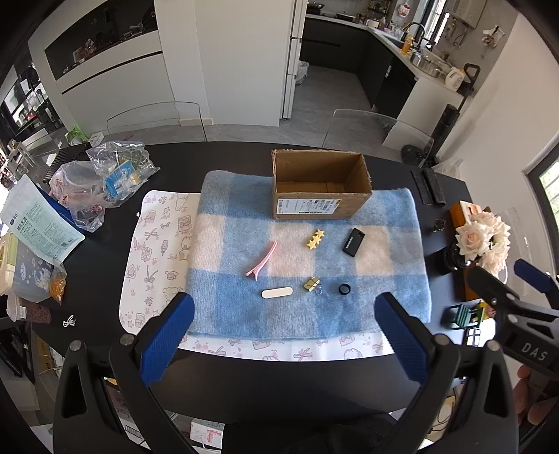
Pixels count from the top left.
Figure out whether pixel 269,109 or pixel 191,179 is nearer the camera.
[A] pixel 191,179
[B] pixel 269,109
Answer:
[A]
So which is further, pixel 218,64 or pixel 392,371?
[A] pixel 392,371
[B] pixel 218,64
Answer:
[B]
From this vantage point, how far off is pixel 324,203?
[A] 0.429 m
[B] 0.227 m
[C] 0.120 m
Answer:
[A]
